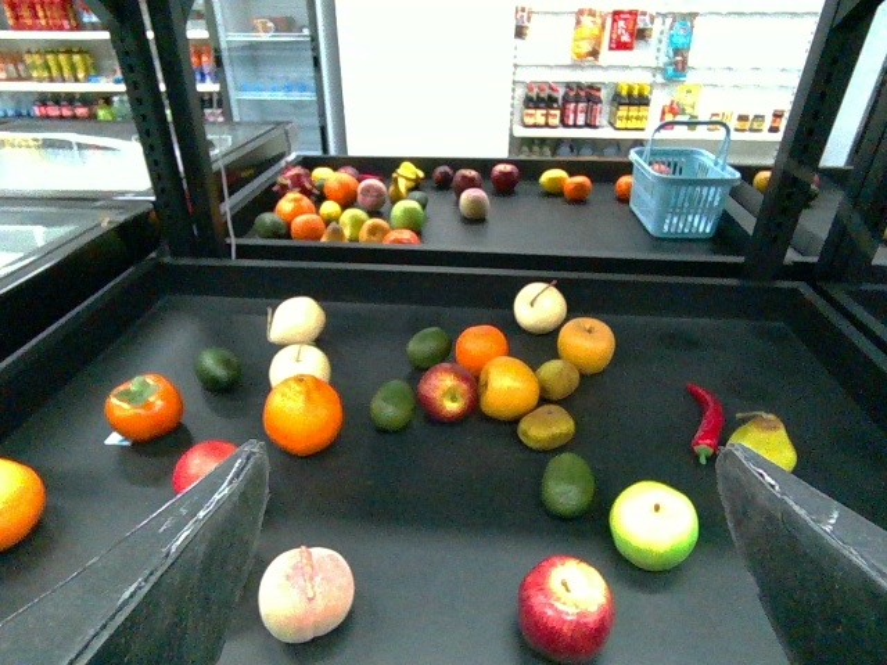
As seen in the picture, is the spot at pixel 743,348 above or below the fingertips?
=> above
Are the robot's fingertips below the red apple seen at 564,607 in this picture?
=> no
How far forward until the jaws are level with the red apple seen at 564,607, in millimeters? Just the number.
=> 206
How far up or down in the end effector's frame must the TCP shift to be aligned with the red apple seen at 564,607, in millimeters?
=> 350 down
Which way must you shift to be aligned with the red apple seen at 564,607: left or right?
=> right
